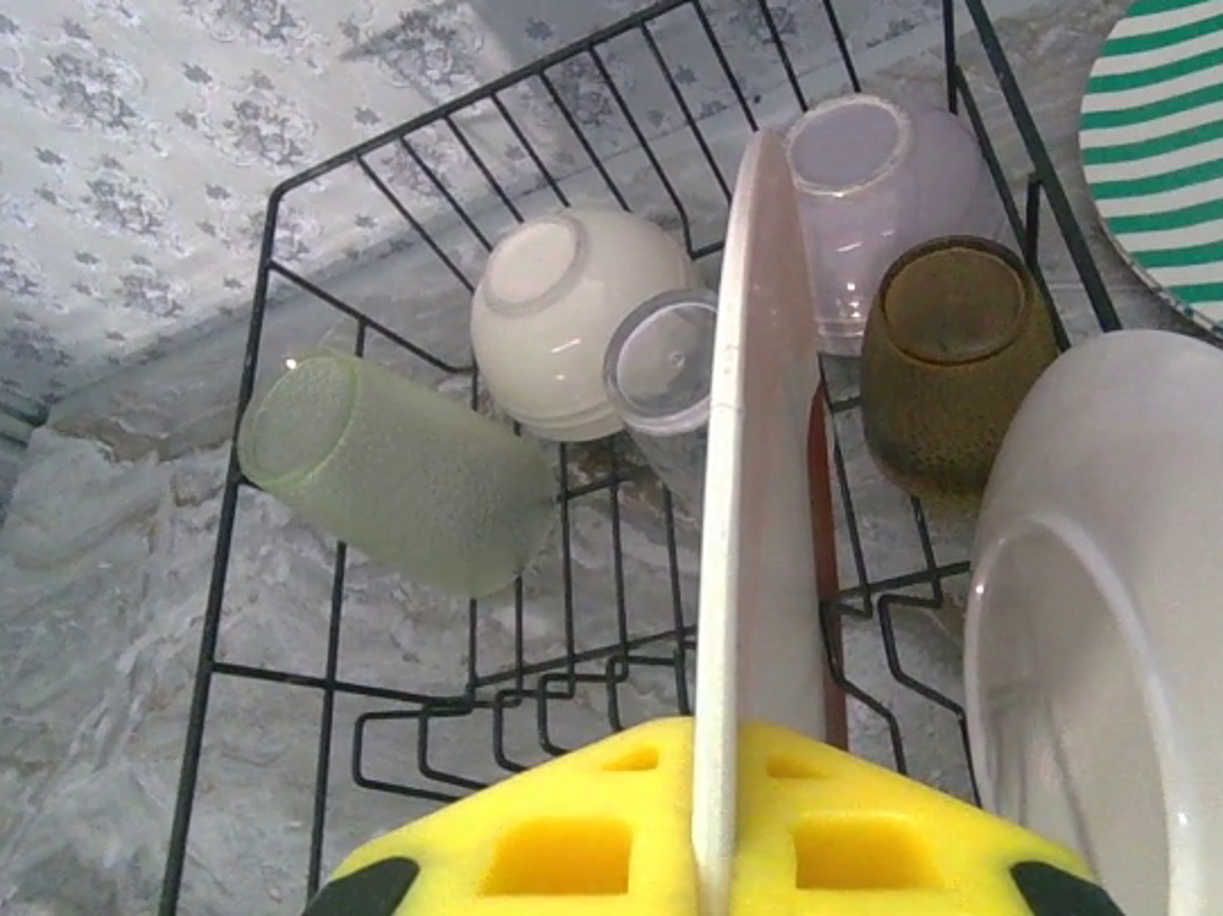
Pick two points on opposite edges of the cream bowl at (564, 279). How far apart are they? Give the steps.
Actual size ≈ 10.0 cm
Opposite edges: (515, 416), (621, 214)
Apparent size = √((621 - 515)² + (416 - 214)²) = 228 px
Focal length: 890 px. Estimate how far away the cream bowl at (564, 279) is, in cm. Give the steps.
Depth = focal length × actual size / apparent size = 890 × 10.0 / 228 = 39.0 cm
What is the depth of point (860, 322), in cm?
33.3
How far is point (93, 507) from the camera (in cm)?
59.5
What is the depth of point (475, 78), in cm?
49.7
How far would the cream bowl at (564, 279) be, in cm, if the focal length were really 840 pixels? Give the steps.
Depth = focal length × actual size / apparent size = 840 × 10.0 / 228 = 36.8 cm
